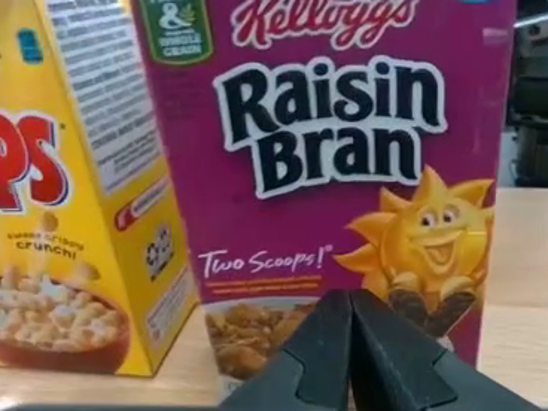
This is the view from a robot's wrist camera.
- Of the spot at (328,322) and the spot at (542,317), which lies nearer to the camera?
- Of the spot at (328,322) and the spot at (542,317), nearest the camera position is the spot at (328,322).
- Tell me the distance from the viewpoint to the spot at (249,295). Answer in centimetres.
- The spot at (249,295) is at a depth of 11.9 cm.
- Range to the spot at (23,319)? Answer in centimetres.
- Measured from the camera, the spot at (23,319) is 16.2 cm away.
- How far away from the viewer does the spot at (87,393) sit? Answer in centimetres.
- The image puts the spot at (87,393) at a depth of 16.0 cm.
